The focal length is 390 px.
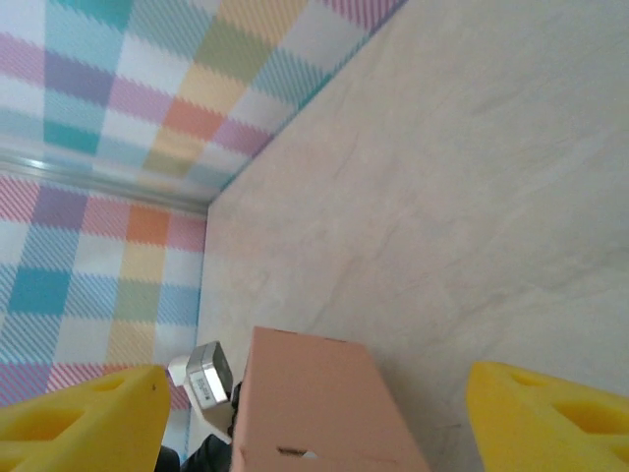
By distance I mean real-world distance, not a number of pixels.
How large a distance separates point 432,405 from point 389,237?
154mm

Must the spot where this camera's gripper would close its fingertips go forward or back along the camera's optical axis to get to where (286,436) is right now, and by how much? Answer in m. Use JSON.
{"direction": "forward", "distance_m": 0.115}

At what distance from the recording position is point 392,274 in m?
0.36

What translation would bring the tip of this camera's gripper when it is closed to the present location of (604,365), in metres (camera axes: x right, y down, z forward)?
(0.163, 0.036, 0.120)

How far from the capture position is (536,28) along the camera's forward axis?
11.32 inches

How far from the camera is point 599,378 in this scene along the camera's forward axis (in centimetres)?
21.4

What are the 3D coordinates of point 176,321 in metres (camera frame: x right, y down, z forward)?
(-0.297, 0.186, 0.857)

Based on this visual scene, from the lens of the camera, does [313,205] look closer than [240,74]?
Yes

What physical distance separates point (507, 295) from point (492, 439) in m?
0.21

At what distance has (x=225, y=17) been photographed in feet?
1.57

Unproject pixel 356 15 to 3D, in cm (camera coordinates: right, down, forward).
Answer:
(5.7, -27.4, 47.3)

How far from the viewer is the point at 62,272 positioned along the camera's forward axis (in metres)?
0.76

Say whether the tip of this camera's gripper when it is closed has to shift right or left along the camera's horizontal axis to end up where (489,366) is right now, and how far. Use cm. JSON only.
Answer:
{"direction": "right", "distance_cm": 3.8}

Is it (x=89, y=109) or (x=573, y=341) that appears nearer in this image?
(x=573, y=341)

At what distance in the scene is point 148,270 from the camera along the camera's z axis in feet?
2.81

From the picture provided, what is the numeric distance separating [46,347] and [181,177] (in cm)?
41.8

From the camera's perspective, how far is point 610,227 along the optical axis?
0.22 meters

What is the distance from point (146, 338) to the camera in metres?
0.81

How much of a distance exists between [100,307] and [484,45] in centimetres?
79.4

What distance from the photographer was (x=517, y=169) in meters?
0.28

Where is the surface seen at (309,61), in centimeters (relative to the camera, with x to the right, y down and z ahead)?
(-0.1, -24.8, 54.2)

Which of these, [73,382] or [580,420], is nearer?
[580,420]

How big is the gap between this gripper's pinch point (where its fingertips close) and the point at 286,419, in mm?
146

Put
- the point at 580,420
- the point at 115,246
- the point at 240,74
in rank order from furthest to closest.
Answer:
the point at 115,246, the point at 240,74, the point at 580,420

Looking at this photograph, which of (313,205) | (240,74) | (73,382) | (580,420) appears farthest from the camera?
(73,382)

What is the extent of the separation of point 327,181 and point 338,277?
0.428 feet

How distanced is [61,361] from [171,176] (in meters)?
0.42
